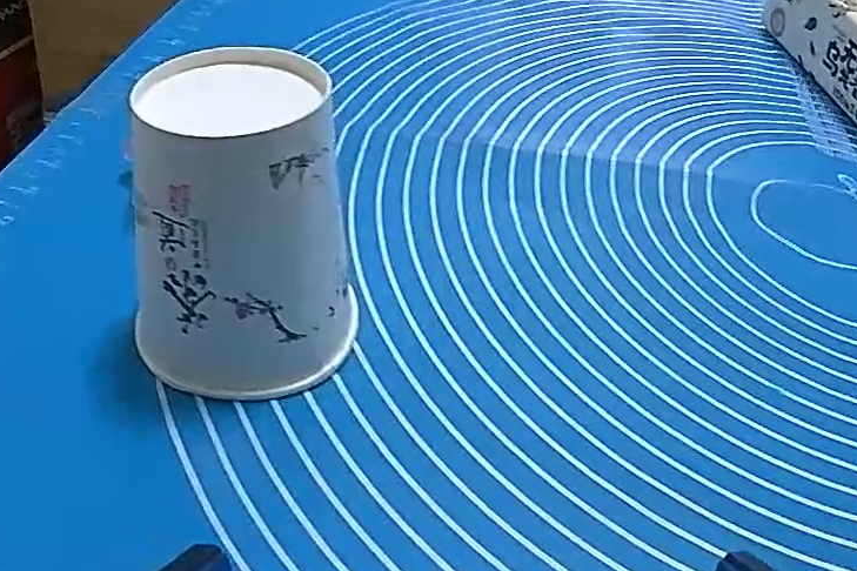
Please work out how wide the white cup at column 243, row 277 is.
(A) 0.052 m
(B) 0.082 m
A
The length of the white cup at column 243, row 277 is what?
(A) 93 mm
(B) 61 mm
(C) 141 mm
A
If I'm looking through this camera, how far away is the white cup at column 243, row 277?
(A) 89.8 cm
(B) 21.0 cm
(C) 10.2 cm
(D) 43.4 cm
B
